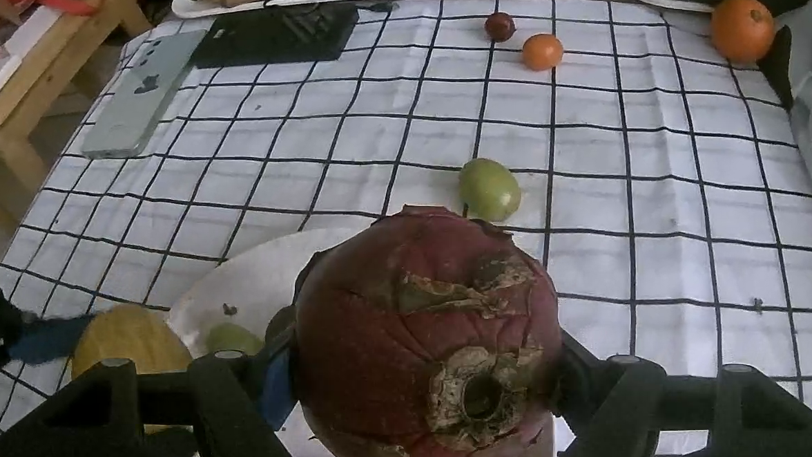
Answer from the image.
Do you know how wide the green fruit seen at <489, 187> is? Give it in cm.
=> 3.0
Between the orange seen at <742, 25> and the grey case seen at <124, 124>, which is further from where the shot was taken?
=> grey case
depth of the green fruit seen at <489, 187>
Give it in cm.
=> 26.7
Kindly provide the distance between the orange seen at <742, 25> and the green fruit seen at <489, 187>. Give it in cm.
=> 22.6
